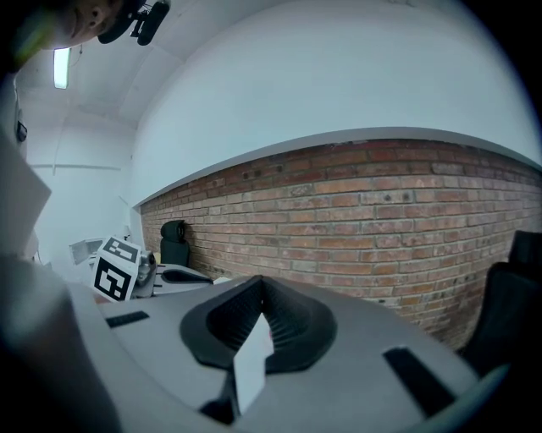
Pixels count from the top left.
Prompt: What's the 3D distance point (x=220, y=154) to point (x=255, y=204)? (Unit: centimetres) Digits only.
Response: 28.9

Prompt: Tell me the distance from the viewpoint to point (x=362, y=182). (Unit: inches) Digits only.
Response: 16.8

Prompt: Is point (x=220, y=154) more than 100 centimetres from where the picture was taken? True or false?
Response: False.

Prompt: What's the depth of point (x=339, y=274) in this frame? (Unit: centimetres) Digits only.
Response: 48.2

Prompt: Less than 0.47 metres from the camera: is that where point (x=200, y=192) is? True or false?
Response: False.

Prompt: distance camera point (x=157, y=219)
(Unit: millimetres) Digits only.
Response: 1186

